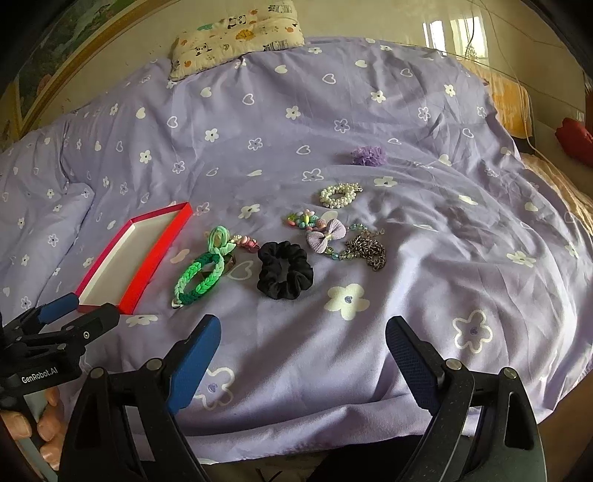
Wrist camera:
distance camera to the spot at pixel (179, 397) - 0.061 m
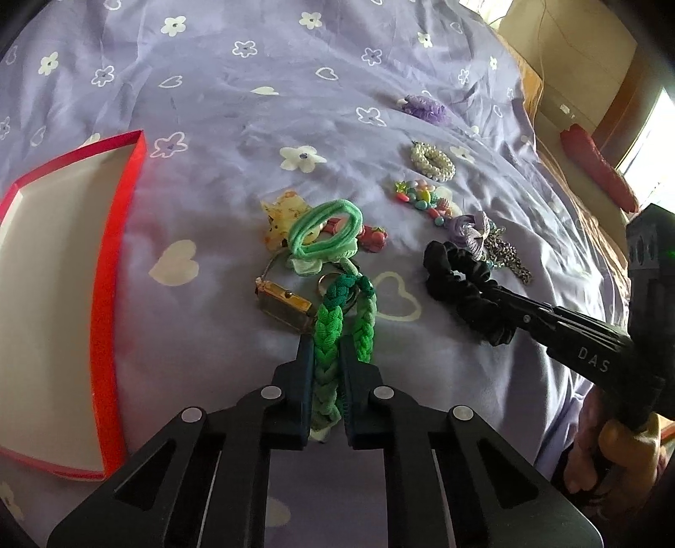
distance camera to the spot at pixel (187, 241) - 0.159 m
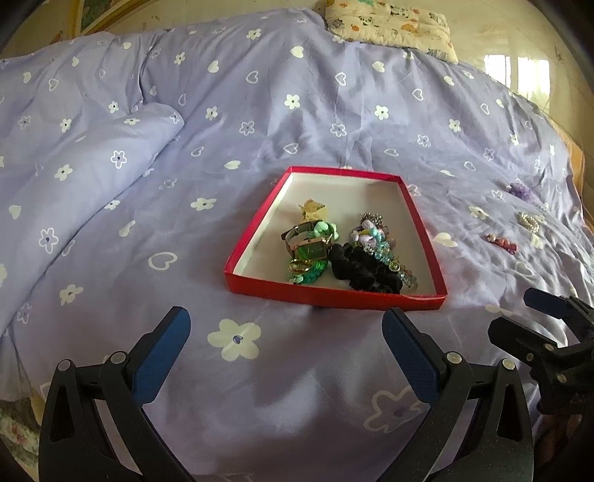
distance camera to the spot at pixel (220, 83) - 0.513 m
